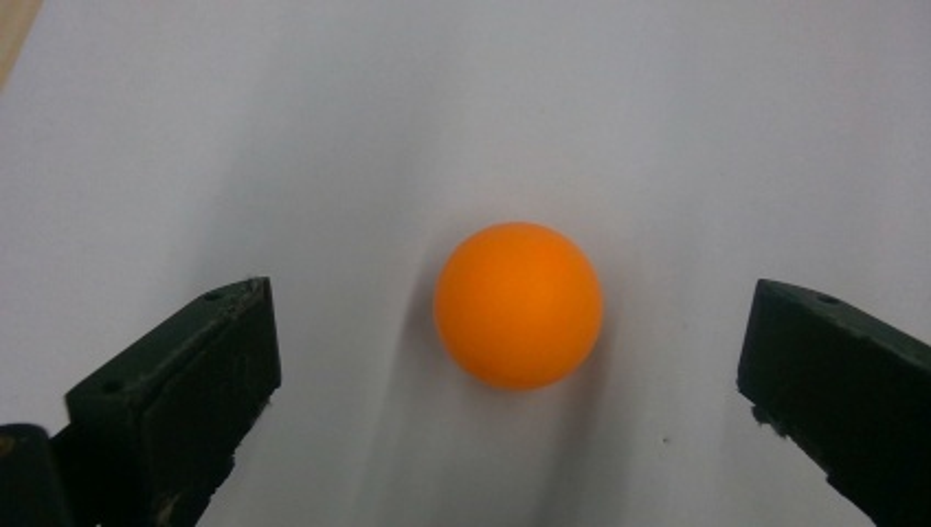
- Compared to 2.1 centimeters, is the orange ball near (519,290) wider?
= Yes.
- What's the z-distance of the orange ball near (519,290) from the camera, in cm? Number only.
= 10.2
